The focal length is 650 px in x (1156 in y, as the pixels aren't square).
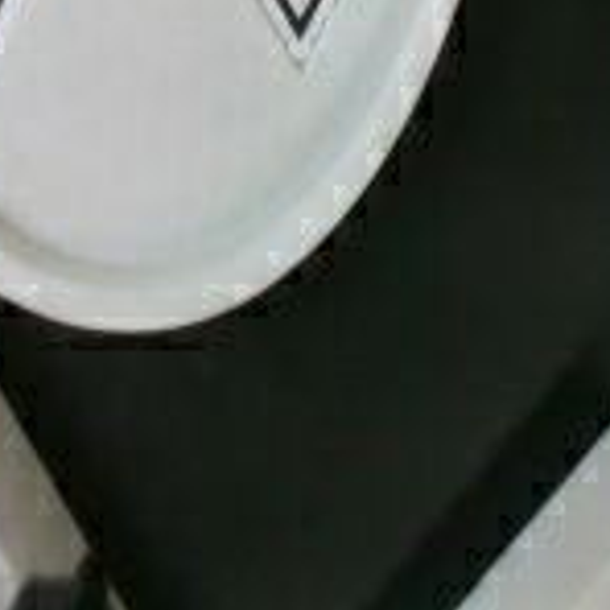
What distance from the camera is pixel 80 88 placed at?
0.183 meters

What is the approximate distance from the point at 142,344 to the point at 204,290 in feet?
0.100

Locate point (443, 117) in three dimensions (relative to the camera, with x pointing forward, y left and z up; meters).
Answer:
(0.187, -0.040, 0.031)

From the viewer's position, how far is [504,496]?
208 mm

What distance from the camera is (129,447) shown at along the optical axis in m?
0.206

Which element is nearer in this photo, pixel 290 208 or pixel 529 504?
pixel 290 208

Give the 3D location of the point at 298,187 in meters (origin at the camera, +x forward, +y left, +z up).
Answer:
(0.178, 0.002, 0.018)

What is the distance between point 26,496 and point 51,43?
73 millimetres

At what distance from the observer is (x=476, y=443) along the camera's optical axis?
0.672 feet

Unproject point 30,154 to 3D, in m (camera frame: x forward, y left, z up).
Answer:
(0.186, 0.076, 0.024)

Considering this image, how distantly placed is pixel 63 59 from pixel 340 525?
0.113 m

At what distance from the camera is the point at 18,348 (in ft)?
0.661

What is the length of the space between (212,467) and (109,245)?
0.164 feet

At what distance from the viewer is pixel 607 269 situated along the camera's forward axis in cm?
19.4

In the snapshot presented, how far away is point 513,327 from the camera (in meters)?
0.198

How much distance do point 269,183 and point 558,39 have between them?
86 millimetres

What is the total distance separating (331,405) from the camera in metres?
0.203

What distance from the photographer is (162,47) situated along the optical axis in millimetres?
181

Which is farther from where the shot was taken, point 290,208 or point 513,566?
point 513,566

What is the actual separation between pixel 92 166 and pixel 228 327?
46 mm
